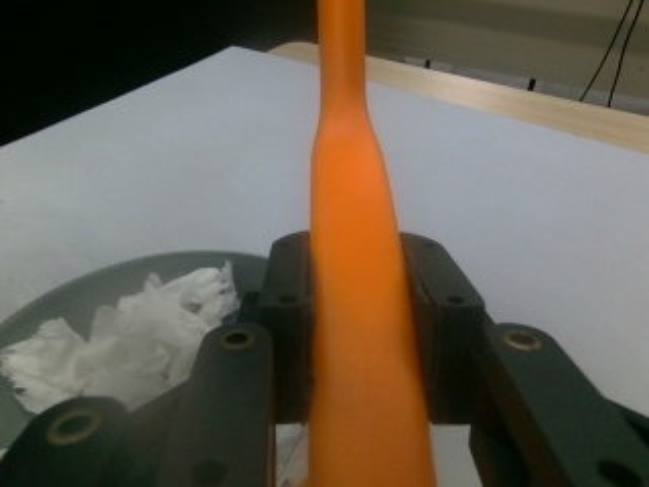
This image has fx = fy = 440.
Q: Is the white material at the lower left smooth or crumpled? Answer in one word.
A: Crumpled
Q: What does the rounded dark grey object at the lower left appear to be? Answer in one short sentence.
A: It appears to be a plate or shallow dish.
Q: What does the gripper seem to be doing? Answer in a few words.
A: Gripping a long orange handle
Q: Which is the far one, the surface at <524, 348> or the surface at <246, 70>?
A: The surface at <246, 70>.
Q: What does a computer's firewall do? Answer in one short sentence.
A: It monitors network traffic and blocks connections that are not allowed.
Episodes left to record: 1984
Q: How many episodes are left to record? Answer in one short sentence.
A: There are 1984 episodes left to record.
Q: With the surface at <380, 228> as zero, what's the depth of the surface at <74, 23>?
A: Around 0.577 metres.
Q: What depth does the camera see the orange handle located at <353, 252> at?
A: Around 0.103 metres.
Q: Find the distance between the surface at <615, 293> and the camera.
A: Around 0.221 metres.
